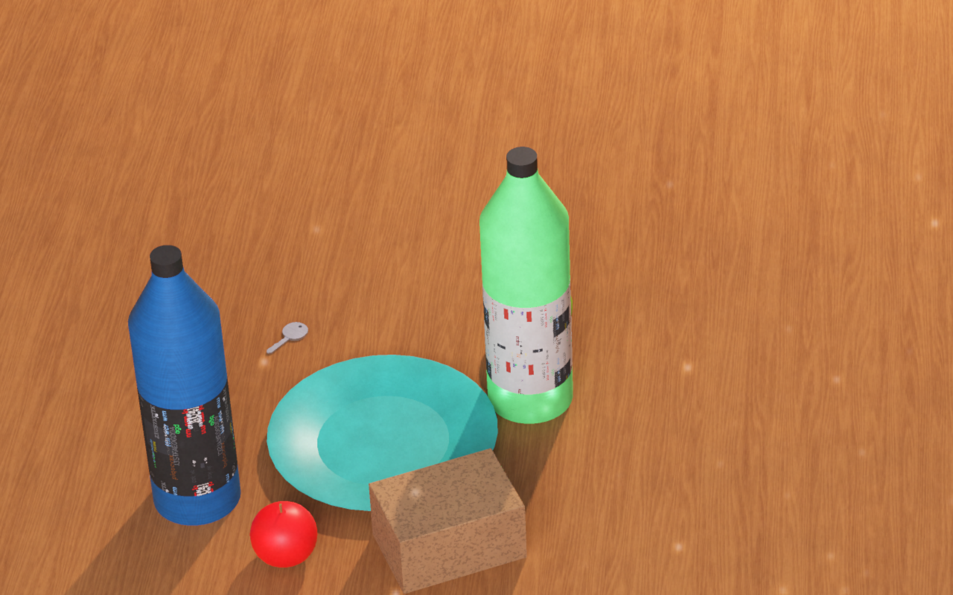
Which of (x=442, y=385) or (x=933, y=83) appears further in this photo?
(x=933, y=83)

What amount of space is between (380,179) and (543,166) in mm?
183

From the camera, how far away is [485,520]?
3.014 meters

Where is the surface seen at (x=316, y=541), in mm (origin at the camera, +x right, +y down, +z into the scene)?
(-156, 237, 3056)

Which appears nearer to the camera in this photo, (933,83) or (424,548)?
(424,548)

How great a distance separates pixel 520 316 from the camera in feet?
10.244

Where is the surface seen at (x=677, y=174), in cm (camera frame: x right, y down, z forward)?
(22.5, -13.8, 352.2)

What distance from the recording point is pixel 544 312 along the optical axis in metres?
3.123

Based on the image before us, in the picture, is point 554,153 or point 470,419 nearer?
point 470,419

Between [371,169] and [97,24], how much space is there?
455 mm

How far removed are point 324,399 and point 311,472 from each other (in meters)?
0.111

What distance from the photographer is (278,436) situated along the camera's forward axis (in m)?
3.192

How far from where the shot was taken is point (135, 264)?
3436 mm

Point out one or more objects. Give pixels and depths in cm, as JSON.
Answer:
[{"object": "key", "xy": [290, 335], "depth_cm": 333.1}, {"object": "plate", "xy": [375, 425], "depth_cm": 321.6}]

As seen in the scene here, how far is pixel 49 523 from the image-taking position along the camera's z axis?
10.265ft

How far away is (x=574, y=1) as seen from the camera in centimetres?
379.0

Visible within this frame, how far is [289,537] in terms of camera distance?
302.9cm

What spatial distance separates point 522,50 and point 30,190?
23.87 inches
